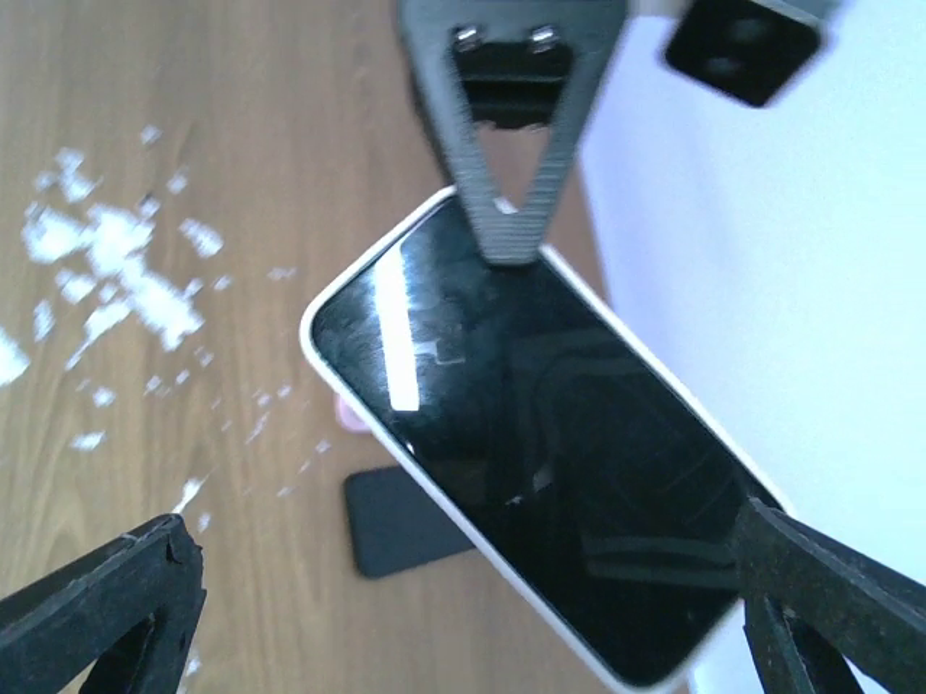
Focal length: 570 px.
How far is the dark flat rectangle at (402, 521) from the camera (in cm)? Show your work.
Real span ≈ 7.1 cm
Endpoints: (385, 467), (417, 566)
Span in pixels = √((417 − 385)² + (566 − 467)²) = 104 px
Distance from the camera = focal length × real span ÷ span in pixels = 570 × 7.1 ÷ 104 = 38.9 cm
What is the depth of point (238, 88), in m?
0.416
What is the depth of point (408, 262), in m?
0.168
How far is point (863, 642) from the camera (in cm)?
6.5
